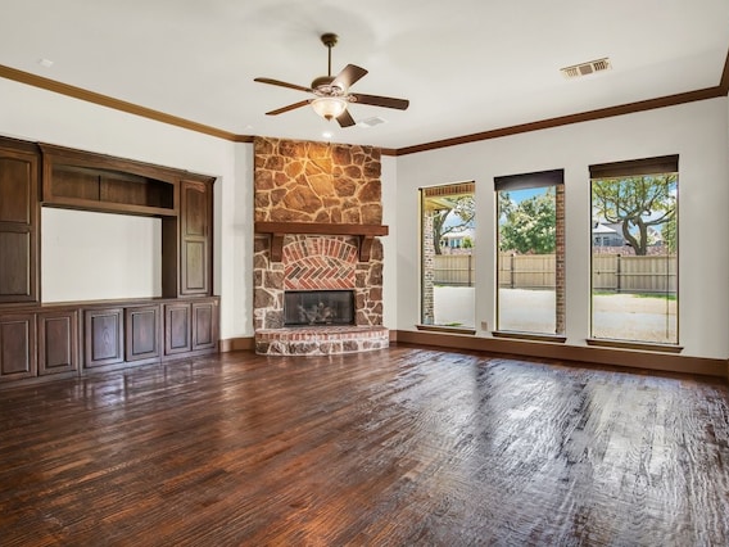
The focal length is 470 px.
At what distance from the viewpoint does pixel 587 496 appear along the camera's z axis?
245 cm

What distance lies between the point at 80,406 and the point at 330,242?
4.06 metres

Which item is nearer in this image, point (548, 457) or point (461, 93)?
point (548, 457)

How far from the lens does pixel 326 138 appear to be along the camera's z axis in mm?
6824

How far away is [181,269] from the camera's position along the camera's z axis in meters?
6.11

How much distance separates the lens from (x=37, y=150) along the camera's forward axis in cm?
475

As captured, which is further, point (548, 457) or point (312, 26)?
point (312, 26)

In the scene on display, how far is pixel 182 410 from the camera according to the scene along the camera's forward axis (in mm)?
3852

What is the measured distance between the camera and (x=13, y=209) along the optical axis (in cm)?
454

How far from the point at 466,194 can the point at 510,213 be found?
0.72m

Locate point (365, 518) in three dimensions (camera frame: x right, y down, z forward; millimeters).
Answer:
(2, 1149, 2201)

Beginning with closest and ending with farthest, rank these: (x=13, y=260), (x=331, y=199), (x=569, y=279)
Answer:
(x=13, y=260)
(x=569, y=279)
(x=331, y=199)

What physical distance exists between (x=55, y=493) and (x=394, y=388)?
9.53 ft

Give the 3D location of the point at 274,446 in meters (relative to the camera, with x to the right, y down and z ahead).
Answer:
(-0.60, 1.14, 3.07)

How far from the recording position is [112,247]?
584cm

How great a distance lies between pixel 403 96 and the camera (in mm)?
5218

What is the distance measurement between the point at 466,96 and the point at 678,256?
2.94 metres

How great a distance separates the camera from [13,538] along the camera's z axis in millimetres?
1985

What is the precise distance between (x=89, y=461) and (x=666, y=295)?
590 cm

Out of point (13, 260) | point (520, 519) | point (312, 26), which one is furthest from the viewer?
point (13, 260)

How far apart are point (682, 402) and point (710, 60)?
10.2ft

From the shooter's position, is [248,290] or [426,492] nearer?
[426,492]

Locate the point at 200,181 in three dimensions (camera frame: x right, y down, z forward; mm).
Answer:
(-2268, -1271, 6402)
